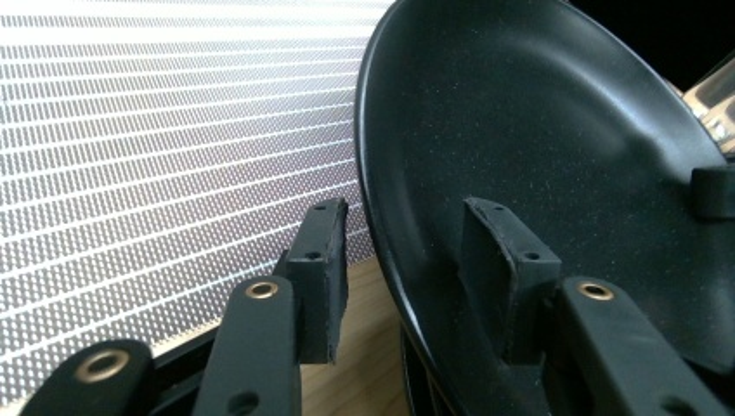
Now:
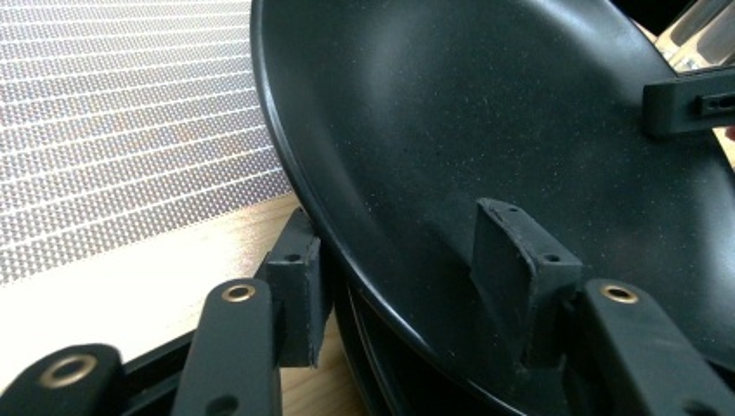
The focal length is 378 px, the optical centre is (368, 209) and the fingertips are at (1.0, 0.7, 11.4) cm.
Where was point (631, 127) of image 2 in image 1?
[679, 206]
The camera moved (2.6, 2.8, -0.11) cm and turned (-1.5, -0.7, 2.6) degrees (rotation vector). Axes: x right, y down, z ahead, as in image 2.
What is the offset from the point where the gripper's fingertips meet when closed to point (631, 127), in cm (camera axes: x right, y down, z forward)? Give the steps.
Match in image 1: (679, 206)
Lens distortion: small
With the camera's turn undone = (679, 206) rotated by (1.5, 0.7, -2.6) degrees = (686, 182)
Shift in x = 686 − 631 = 55 px
Pixels from centre = 686 − 368 = 318 px
Depth = (focal length × move right − pixels from centre × move ahead) / shift = (378 × 2.6 − 318 × (-0.11)) / 55 = (982.8 − (-34.98)) / 55 = 1017.78 / 55 = 18.5 cm
Right of the camera ≈ 13.0 cm
Down from the camera ≈ -4.1 cm
From the fingertips = (right, down, depth) − fingertips = (13.0, -4.1, 18.5) − (1.0, 0.7, 11.4) = (12.0, -4.8, 7.1) cm
Between the fingers? no
